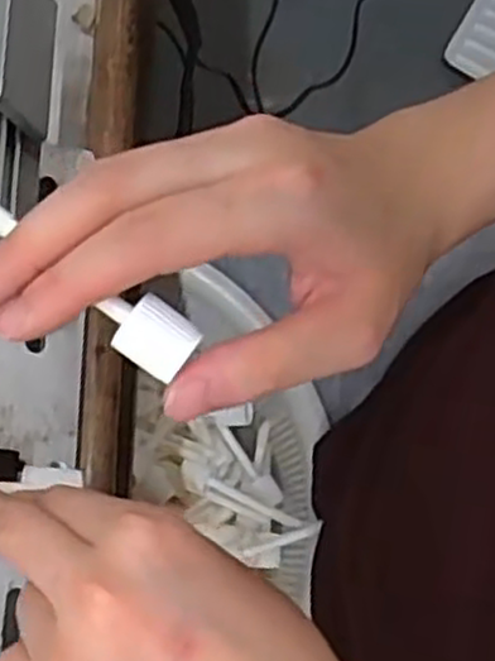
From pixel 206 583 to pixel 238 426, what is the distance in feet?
1.169

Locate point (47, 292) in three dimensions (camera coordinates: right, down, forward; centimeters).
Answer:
(-5.2, -1.0, 23.1)

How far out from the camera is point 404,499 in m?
0.387

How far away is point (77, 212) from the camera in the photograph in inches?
9.27

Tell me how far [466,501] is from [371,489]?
56mm

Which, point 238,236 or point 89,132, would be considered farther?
point 89,132

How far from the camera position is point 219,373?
24.7 centimetres

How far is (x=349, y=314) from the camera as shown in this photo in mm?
260

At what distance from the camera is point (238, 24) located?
1408mm

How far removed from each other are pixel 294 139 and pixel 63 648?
148 mm

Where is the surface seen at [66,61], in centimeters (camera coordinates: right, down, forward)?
(-8.6, -12.8, 42.5)

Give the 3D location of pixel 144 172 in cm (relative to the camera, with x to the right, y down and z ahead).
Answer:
(-2.8, -4.2, 24.0)

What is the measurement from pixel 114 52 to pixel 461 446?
9.12 inches

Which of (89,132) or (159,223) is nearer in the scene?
(159,223)

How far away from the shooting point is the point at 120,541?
0.233 metres

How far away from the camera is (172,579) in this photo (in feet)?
0.759

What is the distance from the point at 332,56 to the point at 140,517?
54.29 inches

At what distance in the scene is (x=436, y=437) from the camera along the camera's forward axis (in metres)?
0.379

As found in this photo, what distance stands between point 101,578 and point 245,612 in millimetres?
41

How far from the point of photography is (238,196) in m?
0.238
